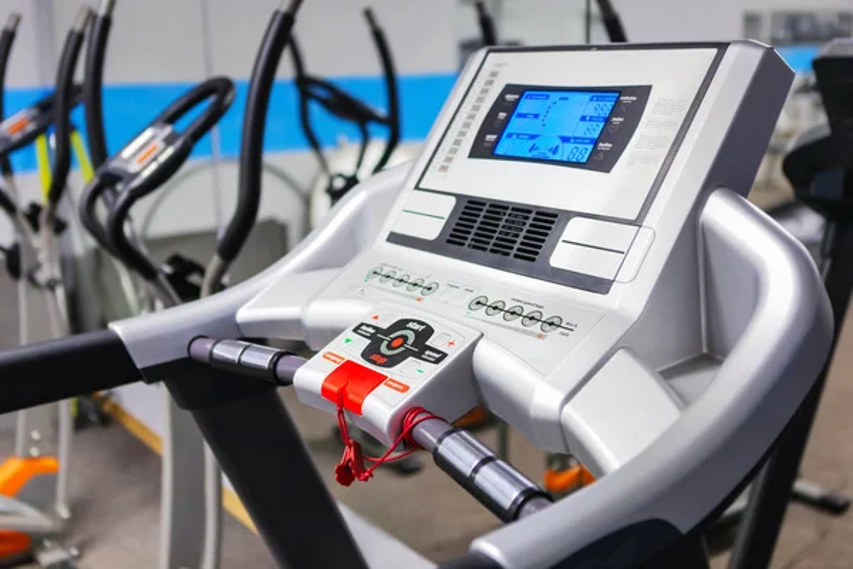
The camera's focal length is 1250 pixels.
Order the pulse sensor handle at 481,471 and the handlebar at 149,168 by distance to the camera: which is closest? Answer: the pulse sensor handle
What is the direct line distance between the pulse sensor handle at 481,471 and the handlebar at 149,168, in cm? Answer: about 107.4 cm
